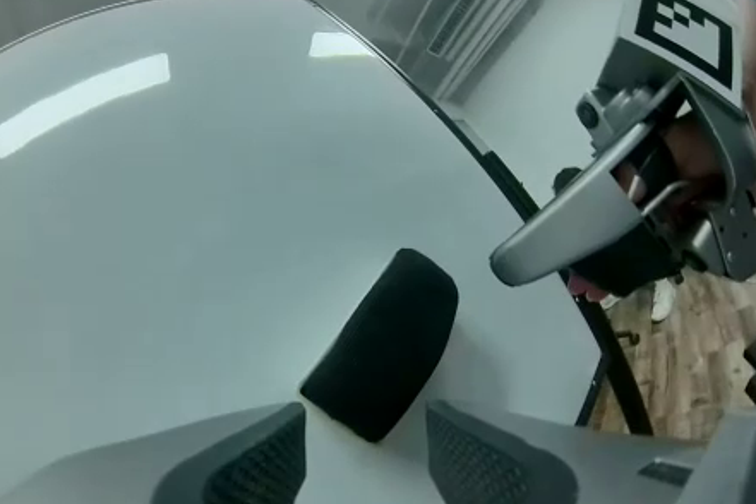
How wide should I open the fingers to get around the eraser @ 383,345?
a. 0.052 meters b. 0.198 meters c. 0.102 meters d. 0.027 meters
a. 0.052 meters
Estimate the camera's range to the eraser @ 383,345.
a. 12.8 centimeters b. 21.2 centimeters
a. 12.8 centimeters
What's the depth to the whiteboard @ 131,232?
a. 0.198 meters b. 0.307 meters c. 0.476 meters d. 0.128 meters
d. 0.128 meters
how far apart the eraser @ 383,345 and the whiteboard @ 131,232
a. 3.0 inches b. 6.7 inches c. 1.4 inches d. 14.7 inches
b. 6.7 inches
